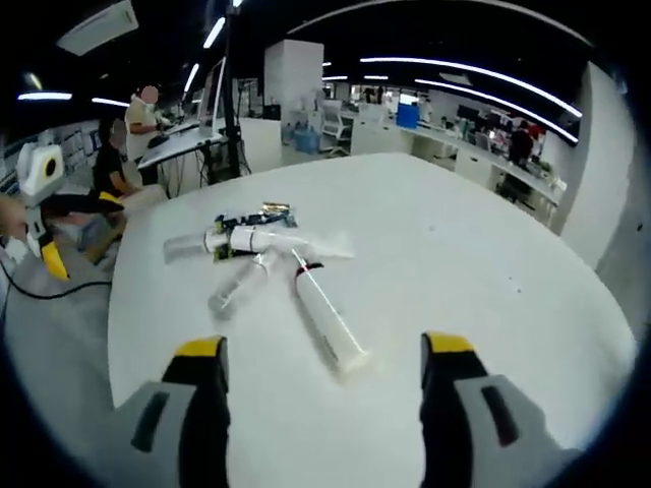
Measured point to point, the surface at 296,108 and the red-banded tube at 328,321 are 4642 millimeters apart.
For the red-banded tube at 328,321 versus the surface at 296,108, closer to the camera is the red-banded tube at 328,321.
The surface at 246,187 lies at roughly 524 millimeters from the camera.
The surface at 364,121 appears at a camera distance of 2495 millimeters.
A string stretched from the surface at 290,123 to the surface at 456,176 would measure 4026 millimeters.
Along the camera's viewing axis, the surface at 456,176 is 750 millimeters out.
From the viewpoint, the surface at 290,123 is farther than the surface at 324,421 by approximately 3747 millimeters.
